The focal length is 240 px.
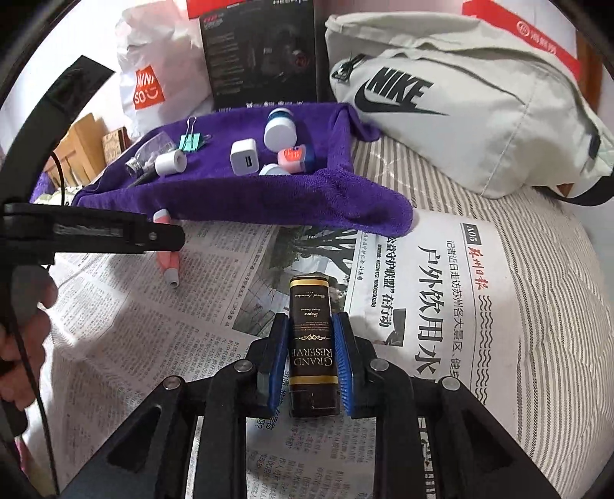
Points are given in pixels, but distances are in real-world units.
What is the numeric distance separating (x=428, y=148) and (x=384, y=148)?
5.8 centimetres

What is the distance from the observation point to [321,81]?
309mm

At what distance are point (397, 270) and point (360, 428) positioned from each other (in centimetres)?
9.6

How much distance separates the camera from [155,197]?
16.8 centimetres

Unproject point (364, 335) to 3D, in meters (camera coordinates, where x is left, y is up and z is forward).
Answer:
(-0.028, -0.040, 0.121)

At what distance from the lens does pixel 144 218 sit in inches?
3.72

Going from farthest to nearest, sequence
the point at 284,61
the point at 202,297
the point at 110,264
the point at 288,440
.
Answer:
the point at 284,61, the point at 110,264, the point at 202,297, the point at 288,440

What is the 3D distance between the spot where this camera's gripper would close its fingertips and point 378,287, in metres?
0.045

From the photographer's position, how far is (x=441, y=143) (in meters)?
0.197

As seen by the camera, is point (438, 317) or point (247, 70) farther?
point (247, 70)

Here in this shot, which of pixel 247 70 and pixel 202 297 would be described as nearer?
pixel 202 297

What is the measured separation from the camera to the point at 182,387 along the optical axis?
6.3cm

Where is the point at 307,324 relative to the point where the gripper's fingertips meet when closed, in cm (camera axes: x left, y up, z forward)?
(0.3, 0.5, -1.4)

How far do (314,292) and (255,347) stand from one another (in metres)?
0.048

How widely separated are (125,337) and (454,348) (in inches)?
8.18

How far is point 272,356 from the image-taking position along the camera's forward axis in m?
0.084

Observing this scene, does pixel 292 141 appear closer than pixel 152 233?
No

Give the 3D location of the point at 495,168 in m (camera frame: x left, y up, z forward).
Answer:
(-0.180, 0.090, 0.166)

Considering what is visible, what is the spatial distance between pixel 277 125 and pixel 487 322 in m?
0.254

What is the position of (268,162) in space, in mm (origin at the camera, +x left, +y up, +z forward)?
(45, 102, 228)

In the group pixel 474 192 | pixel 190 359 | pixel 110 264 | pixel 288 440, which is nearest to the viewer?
pixel 288 440

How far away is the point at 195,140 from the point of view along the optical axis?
26.8cm

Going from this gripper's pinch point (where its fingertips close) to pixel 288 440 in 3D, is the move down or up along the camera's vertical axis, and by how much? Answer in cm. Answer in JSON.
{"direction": "down", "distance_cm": 4.4}

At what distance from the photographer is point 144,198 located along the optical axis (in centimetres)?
16.9

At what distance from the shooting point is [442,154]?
20.6 cm

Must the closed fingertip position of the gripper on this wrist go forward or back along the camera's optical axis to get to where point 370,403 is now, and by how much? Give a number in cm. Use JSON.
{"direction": "back", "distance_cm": 6.4}

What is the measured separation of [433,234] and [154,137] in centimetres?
36.7
